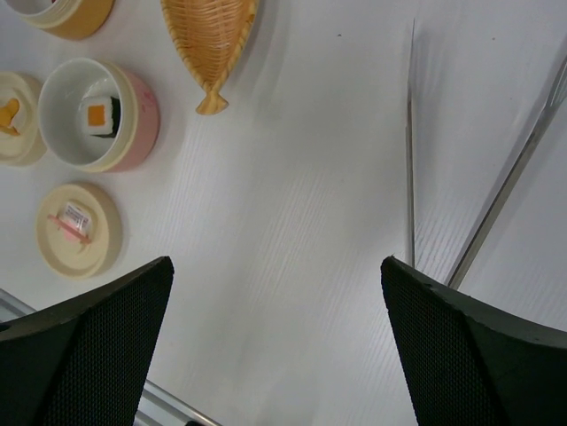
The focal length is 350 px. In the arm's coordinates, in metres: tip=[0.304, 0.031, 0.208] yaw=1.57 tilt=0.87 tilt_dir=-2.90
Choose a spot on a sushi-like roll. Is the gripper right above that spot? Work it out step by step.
Sushi-like roll: at (99, 111)
Where the gripper would land: (331, 229)
Gap right in the image ≈ -0.241 m
Gap up in the image ≈ 0.120 m
Image right, in the arm's axes = (cos(yaw), sin(yaw)) = (cos(1.57), sin(1.57)) = (0.001, 1.000)
Image up, in the arm's axes = (-sin(yaw), cos(yaw)) = (-1.000, 0.001)
Move = gap right * image right + gap up * image up = -0.241 * (0.001, 1.000) + 0.120 * (-1.000, 0.001) = (-0.120, -0.241) m
New position = tip + move = (0.304, 0.031) + (-0.120, -0.241) = (0.184, -0.210) m
Length of the move = sqrt((-0.120)^2 + (-0.241)^2) = 0.269 m
Lined up (within 0.02 m)? 0.269 >= 0.02, so no
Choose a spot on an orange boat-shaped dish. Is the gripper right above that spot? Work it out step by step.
Orange boat-shaped dish: at (209, 30)
Where the gripper would land: (331, 229)
Gap right in the image ≈ -0.125 m
Gap up in the image ≈ 0.200 m
Image right, in the arm's axes = (cos(yaw), sin(yaw)) = (cos(1.57), sin(1.57)) = (0.001, 1.000)
Image up, in the arm's axes = (-sin(yaw), cos(yaw)) = (-1.000, 0.001)
Move = gap right * image right + gap up * image up = -0.125 * (0.001, 1.000) + 0.200 * (-1.000, 0.001) = (-0.200, -0.125) m
New position = tip + move = (0.304, 0.031) + (-0.200, -0.125) = (0.104, -0.094) m
Length of the move = sqrt((-0.200)^2 + (-0.125)^2) = 0.236 m
Lined up (within 0.02 m)? 0.236 >= 0.02, so no
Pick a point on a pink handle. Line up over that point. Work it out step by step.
Pink handle: at (51, 217)
Where the gripper would land: (331, 229)
Gap right in the image ≈ -0.325 m
Gap up in the image ≈ 0.006 m
Image right, in the arm's axes = (cos(yaw), sin(yaw)) = (cos(1.57), sin(1.57)) = (0.001, 1.000)
Image up, in the arm's axes = (-sin(yaw), cos(yaw)) = (-1.000, 0.001)
Move = gap right * image right + gap up * image up = -0.325 * (0.001, 1.000) + 0.006 * (-1.000, 0.001) = (-0.006, -0.325) m
New position = tip + move = (0.304, 0.031) + (-0.006, -0.325) = (0.298, -0.294) m
Length of the move = sqrt((-0.006)^2 + (-0.325)^2) = 0.325 m
Lined up to begin with (within 0.02 m)? 0.325 >= 0.02, so no
